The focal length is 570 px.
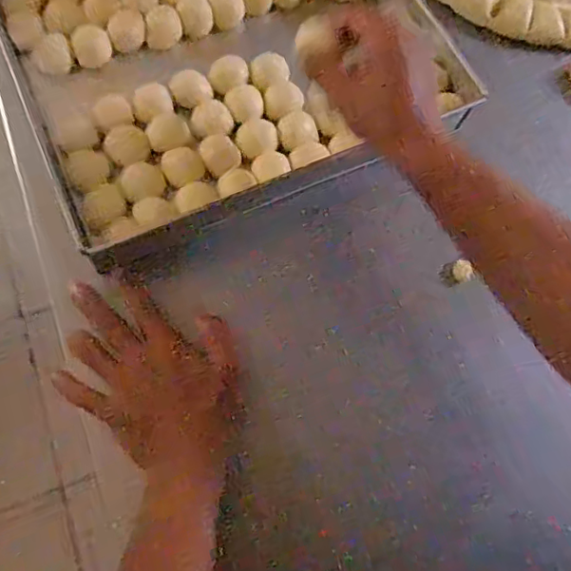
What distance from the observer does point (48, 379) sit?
47.9cm

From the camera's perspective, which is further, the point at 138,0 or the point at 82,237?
the point at 138,0

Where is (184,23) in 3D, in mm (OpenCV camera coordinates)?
(-111, -287, 591)

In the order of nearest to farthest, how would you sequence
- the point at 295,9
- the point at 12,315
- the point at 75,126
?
the point at 12,315 < the point at 75,126 < the point at 295,9

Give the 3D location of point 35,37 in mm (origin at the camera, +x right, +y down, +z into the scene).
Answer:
(-261, -259, 553)

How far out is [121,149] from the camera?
53.2 centimetres

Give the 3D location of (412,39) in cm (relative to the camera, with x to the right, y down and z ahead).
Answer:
(13.0, -25.5, 57.9)

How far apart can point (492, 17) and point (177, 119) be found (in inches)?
14.53

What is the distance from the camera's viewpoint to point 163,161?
535 millimetres

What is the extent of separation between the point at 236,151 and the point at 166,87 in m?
0.10

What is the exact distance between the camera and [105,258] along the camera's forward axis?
1.648ft

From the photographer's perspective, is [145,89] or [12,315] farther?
[145,89]

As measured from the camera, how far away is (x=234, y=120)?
55.5cm

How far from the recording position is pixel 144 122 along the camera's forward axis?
1.779 ft

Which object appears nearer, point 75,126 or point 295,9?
point 75,126

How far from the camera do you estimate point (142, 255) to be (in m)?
0.51

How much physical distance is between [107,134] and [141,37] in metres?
0.13

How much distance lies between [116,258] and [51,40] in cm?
25.2

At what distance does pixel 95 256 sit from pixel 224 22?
30.2 centimetres

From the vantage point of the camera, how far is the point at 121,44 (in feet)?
1.87

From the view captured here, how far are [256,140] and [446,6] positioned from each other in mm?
283

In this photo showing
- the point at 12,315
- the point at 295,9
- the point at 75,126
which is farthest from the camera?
the point at 295,9

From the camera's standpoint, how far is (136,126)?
0.54 m
